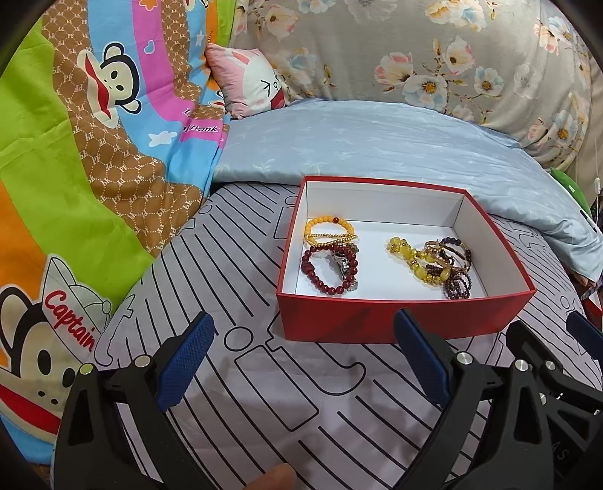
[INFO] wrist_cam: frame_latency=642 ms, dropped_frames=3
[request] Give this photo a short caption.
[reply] Beaded bracelets in a red and white box
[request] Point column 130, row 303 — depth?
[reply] ~206 mm.
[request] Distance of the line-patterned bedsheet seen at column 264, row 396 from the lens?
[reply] ~147 mm.
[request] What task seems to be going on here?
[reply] The gripper seems to be sorting or picking up beaded bracelets in an open box on a bed.
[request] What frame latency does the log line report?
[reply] The log line reports a frame latency of 642 ms.
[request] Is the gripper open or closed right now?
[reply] Open
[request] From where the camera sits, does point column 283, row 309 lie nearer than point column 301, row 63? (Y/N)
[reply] Y.
